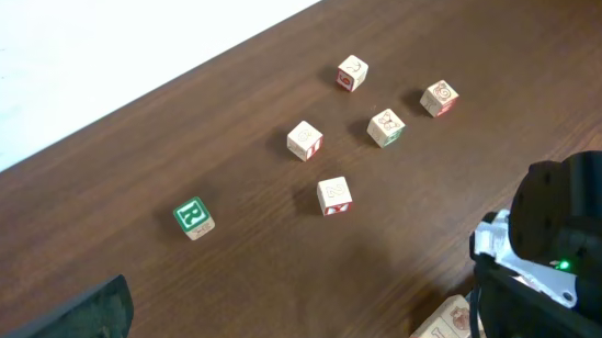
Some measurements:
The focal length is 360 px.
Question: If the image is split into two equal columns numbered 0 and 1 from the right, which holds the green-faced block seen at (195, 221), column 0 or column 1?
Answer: column 1

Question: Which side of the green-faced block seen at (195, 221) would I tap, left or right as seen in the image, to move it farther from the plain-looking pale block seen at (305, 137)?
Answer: right

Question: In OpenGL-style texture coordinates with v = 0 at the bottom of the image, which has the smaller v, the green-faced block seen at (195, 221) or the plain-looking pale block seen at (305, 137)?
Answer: the green-faced block

